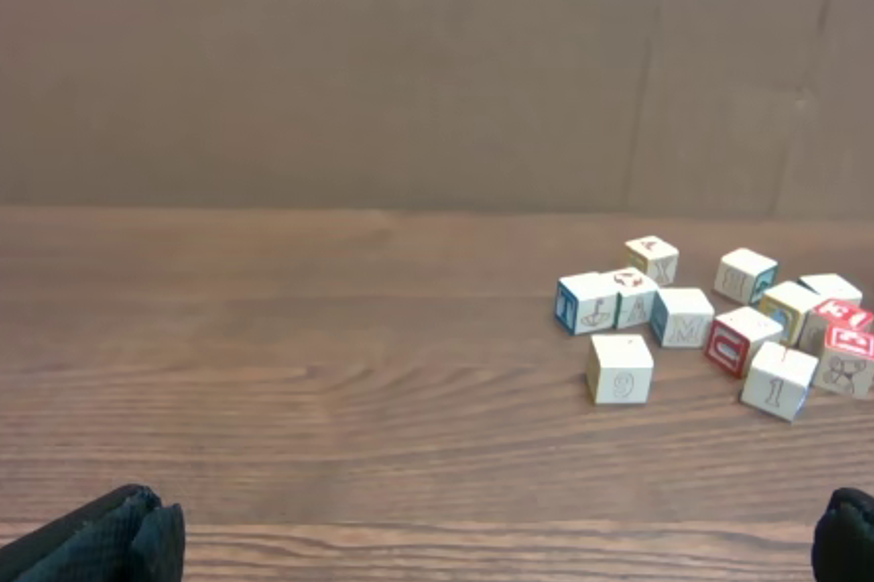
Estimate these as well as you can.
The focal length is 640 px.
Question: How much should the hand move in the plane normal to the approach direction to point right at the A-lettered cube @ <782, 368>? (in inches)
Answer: right 6.8 inches, down 4.8 inches

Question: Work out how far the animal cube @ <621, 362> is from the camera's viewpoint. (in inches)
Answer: 14.2 inches

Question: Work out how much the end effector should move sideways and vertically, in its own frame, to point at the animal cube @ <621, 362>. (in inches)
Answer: right 3.2 inches, down 4.7 inches

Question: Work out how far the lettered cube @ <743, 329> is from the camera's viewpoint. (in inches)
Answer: 15.3 inches

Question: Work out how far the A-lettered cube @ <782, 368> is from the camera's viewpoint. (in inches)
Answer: 14.1 inches

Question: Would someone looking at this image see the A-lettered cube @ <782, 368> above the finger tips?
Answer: yes

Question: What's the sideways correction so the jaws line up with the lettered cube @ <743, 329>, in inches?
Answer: right 6.4 inches

